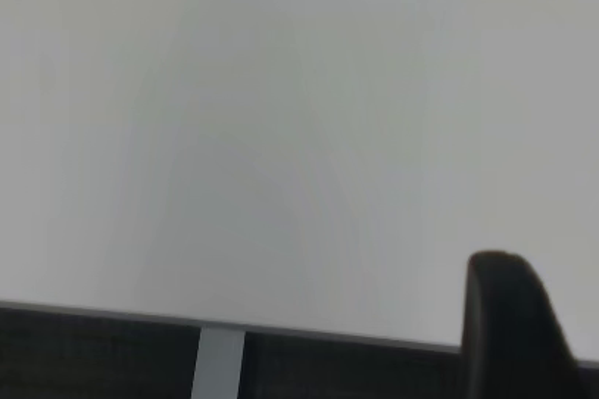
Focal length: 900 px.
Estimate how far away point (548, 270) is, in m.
0.477
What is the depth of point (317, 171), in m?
0.503
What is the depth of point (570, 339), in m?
0.460
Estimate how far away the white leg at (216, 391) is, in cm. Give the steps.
Real size ≈ 6.0 cm
Opposite edges: (194, 389), (238, 394)
Size in pixels = √((238 − 194)² + (394 − 389)²) = 44 px
Distance = focal length × real size ÷ size in pixels = 900 × 6.0 ÷ 44 = 122.7 cm
